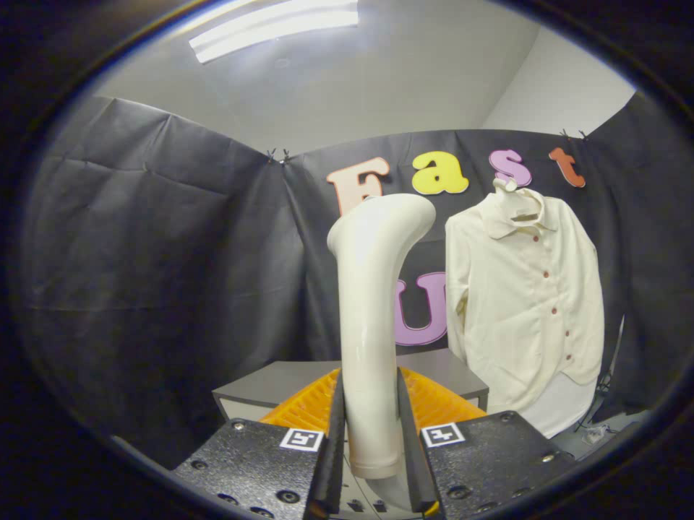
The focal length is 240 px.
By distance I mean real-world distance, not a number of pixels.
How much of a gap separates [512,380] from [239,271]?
2.587 feet

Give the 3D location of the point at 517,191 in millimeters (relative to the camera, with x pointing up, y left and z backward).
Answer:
(226, -463, -507)

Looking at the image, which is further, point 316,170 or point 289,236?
point 316,170

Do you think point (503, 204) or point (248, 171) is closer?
point (503, 204)

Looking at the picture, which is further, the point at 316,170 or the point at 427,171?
the point at 316,170

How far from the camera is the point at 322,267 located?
86.8 centimetres

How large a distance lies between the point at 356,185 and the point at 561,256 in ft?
2.552

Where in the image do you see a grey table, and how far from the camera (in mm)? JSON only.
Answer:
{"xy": [266, 390], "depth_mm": 390}

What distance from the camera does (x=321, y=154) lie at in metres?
1.008

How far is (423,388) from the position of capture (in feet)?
0.334

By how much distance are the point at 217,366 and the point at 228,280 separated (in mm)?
287

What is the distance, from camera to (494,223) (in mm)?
456

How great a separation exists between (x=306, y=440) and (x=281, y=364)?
0.644 meters

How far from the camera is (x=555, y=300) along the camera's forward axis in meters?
0.373

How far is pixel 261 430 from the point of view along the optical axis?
0.201ft

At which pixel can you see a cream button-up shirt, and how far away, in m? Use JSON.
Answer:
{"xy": [526, 304], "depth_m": 0.393}

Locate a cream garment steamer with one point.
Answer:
[371, 289]

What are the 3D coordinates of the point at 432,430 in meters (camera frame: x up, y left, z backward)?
(-0.070, -0.029, -0.059)

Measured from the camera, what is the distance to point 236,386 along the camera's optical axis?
399 millimetres

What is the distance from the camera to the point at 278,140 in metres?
2.020
